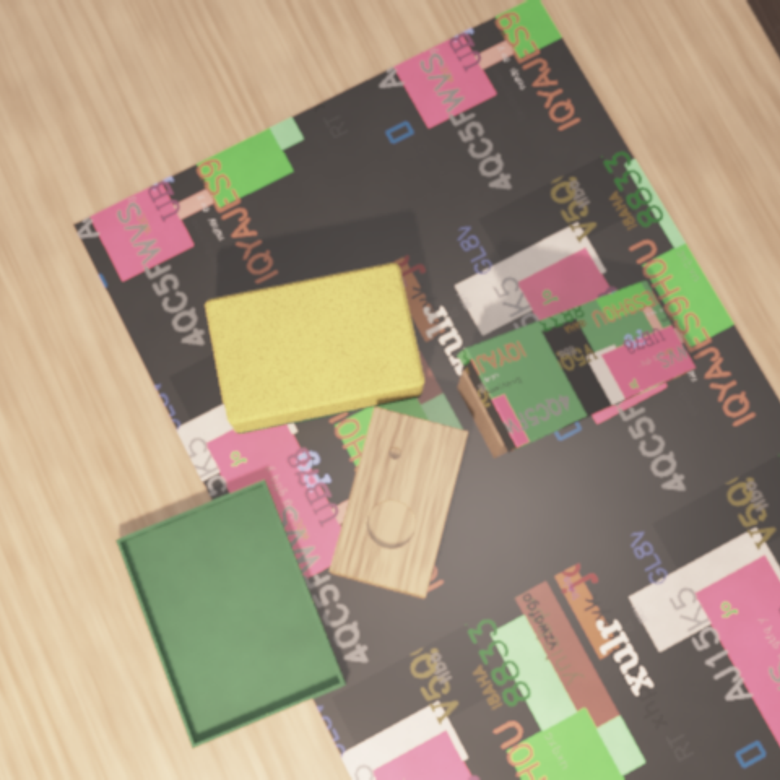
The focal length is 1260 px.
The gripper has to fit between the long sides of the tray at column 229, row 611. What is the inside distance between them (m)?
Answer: 0.087m.
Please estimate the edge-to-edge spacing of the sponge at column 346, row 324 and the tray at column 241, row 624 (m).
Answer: 0.030m.
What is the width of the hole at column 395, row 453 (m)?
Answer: 0.007m.
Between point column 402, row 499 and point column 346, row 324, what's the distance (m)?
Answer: 0.103m.
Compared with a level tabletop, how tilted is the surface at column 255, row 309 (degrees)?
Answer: 0 deg.
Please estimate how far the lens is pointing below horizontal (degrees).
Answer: 79 deg.
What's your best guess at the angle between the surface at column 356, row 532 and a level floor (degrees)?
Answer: 0 deg.
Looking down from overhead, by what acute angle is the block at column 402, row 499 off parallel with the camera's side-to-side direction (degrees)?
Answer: 75 deg.
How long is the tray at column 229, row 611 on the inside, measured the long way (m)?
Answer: 0.120m.
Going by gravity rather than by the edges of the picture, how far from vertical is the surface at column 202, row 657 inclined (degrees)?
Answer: 90 deg.
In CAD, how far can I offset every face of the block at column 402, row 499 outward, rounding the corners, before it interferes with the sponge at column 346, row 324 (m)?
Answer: 0.005m.
